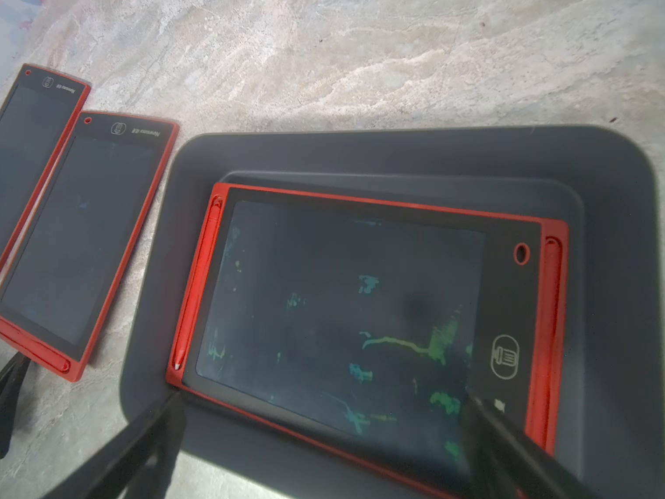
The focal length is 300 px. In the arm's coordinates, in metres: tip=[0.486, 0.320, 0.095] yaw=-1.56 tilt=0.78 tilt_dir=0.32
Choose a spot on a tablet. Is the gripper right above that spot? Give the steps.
Tablet: pixel (359, 308)
Going straight down, the gripper lands at: (366, 374)
Offset right in the picture ≈ -0.004 m
Offset up in the picture ≈ 0.035 m
Picture right, in the arm's axes = (cos(yaw), sin(yaw)) = (cos(-1.56), sin(-1.56)) = (0.011, -1.000)
Picture up, in the arm's axes = (-sin(yaw), cos(yaw)) = (1.000, 0.011)
Move = offset right × picture right + offset up × picture up = -0.004 × (0.011, -1.000) + 0.035 × (1.000, 0.011) = (0.035, 0.004) m
New position = tip + move = (0.486, 0.320) + (0.035, 0.004) = (0.521, 0.324) m
Distance to move = √(0.035² + 0.004²) = 0.035 m
Lined up (within 0.02 m)? 0.035 ≥ 0.02, so no
